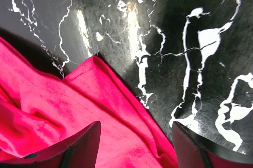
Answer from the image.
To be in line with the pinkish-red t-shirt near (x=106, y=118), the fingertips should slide 1.2 in to the left.
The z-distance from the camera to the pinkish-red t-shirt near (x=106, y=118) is 6.6 in.
